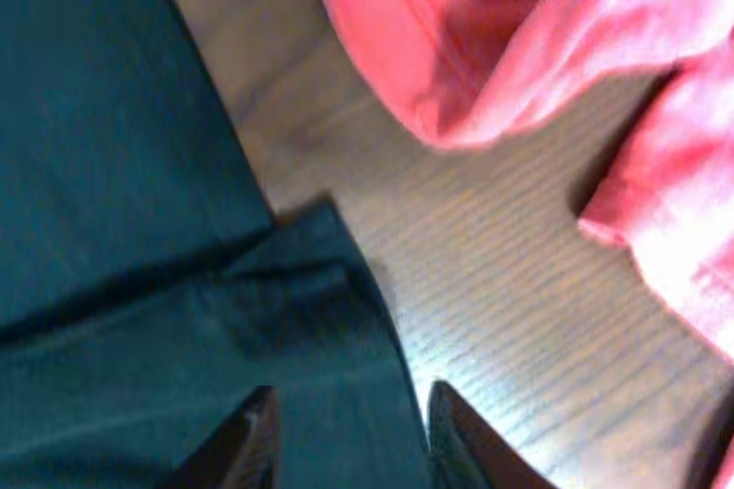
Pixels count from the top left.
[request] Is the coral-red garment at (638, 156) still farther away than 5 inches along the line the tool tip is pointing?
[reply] no
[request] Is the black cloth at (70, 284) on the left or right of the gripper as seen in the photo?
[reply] left
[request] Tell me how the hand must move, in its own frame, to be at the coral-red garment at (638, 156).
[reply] 9.7 centimeters to the right; 3.7 centimeters up; 8.3 centimeters forward
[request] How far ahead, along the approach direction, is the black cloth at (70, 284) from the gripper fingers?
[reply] 6.7 centimeters
